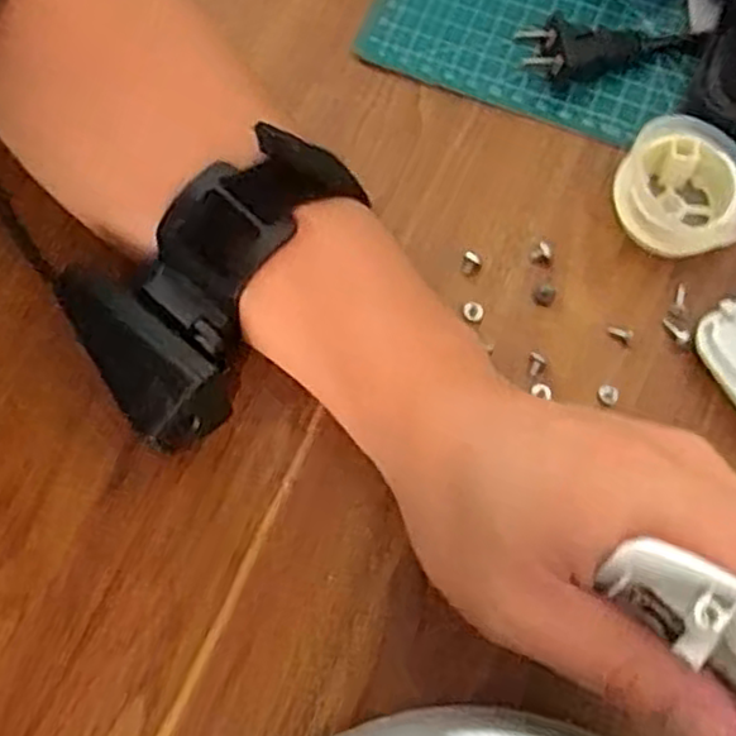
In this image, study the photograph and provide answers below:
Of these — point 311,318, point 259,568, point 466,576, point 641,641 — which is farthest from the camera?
point 259,568

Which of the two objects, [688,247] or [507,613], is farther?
[688,247]

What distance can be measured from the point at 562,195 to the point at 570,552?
0.17m

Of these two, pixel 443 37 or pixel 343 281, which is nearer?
pixel 343 281

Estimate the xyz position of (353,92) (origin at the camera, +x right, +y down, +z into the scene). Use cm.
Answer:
(-0.6, -11.3, 34.7)

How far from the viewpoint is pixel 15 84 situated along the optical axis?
301 mm

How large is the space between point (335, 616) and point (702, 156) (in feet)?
0.69

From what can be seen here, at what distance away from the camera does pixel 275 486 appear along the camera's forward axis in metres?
0.30

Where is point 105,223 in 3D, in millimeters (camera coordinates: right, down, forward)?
(-89, -50, 296)

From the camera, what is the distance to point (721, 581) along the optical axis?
17.4cm

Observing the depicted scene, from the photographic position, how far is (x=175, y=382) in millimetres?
273

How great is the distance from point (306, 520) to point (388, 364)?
7.6cm

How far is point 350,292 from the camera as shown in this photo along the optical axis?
265 millimetres

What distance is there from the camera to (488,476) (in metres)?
0.22

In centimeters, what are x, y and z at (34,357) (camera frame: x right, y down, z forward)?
(-12.3, -0.4, 32.7)

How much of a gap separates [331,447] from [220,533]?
0.05 meters

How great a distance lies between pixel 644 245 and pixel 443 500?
147 mm

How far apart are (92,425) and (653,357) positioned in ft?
0.68

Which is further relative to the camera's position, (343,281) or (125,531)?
(125,531)

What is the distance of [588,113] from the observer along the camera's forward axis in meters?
0.34

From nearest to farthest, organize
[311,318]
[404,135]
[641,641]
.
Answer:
1. [641,641]
2. [311,318]
3. [404,135]

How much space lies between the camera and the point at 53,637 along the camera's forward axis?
0.986ft

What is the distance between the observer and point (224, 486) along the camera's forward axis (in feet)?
1.00
